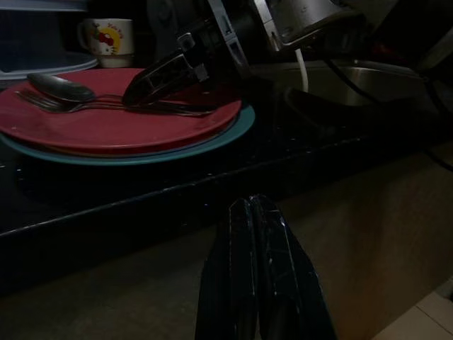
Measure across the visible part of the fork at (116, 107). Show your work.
True size ≈ 15.6 cm
Edge pixels: (22, 99), (203, 115)
Size in pixels = √((203 − 22)² + (115 − 99)²) = 182 px
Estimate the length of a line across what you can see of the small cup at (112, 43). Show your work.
True size ≈ 10.5 cm
Edge pixels: (79, 43), (133, 43)
Size in pixels = 133 − 79 = 54 px
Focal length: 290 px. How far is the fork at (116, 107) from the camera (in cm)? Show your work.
Depth = focal length × true size ÷ size in pixels = 290 × 15.6 ÷ 182 = 24.9 cm
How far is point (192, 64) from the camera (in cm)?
23.3
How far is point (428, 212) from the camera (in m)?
0.551
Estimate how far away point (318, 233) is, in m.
0.366
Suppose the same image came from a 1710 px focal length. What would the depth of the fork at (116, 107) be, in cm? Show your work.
Depth = focal length × true size ÷ size in pixels = 1710 × 15.6 ÷ 182 = 146.6 cm
